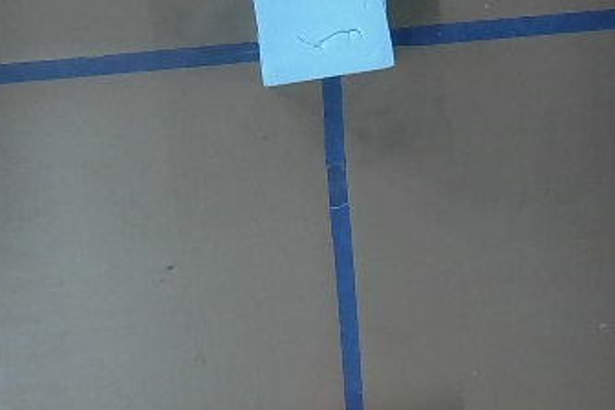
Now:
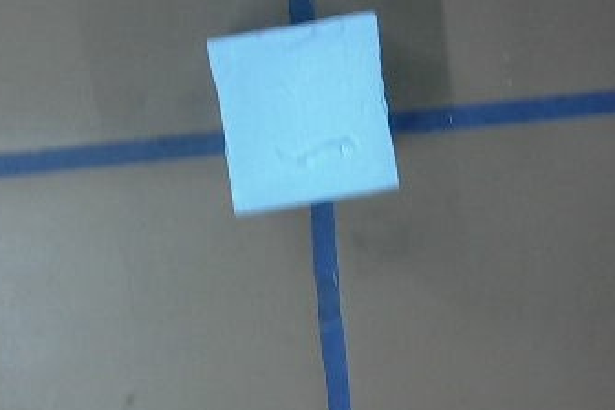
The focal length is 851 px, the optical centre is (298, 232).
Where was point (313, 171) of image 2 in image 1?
[327, 54]
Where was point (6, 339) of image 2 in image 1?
[69, 215]
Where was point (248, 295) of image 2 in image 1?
[270, 181]
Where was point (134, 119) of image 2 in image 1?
[181, 31]
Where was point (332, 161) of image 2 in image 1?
[341, 47]
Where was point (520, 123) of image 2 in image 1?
[496, 39]
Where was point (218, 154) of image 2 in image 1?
[249, 60]
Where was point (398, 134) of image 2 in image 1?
[395, 46]
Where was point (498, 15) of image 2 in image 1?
out of view
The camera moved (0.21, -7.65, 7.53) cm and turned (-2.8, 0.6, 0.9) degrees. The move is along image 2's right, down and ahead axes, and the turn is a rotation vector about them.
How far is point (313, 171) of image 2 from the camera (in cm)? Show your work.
Same point in image 1: (327, 54)
Lens distortion: small
Corrected for the turn = (327, 54) rotated by (2.8, -0.6, -0.9) degrees = (315, 10)
Shift in y = 10 - 171 = -161 px
Pixels from centre = 10 - 232 = -222 px
Depth = (focal length × move down - pixels from centre × move ahead) / shift = (851 × (-7.65) - (-222) × 7.53) / (-161) = (-6510.15 - (-1671.66)) / (-161) = -4838.49 / (-161) = 30.1 cm
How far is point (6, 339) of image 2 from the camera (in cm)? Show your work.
Same point in image 1: (69, 215)
Lens distortion: small
Corrected for the turn = (69, 215) rotated by (2.8, -0.6, -0.9) degrees = (58, 177)
Shift in y = 177 - 339 = -162 px
Pixels from centre = 177 - 232 = -55 px
Depth = (focal length × move down - pixels from centre × move ahead) / shift = (851 × (-7.65) - (-55) × 7.53) / (-162) = (-6510.15 - (-414.15)) / (-162) = -6096 / (-162) = 37.6 cm
